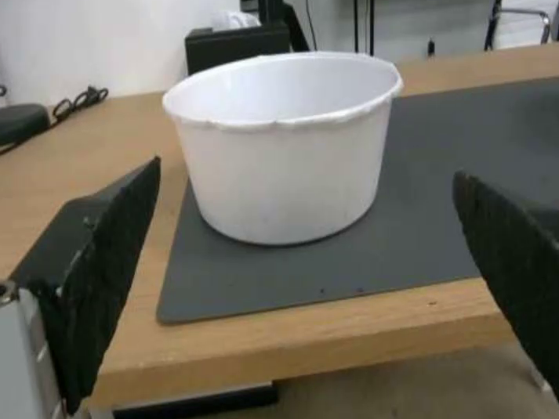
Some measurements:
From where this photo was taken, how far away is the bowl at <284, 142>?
approximately 0.280 m
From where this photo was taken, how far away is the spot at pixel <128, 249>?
approximately 0.104 m
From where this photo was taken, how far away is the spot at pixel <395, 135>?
approximately 0.507 m
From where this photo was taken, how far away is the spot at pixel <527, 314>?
approximately 0.093 m
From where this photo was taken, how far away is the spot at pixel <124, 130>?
approximately 0.641 m
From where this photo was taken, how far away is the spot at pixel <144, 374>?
approximately 0.255 m
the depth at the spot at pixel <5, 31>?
approximately 0.771 m
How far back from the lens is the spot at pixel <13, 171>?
approximately 0.533 m
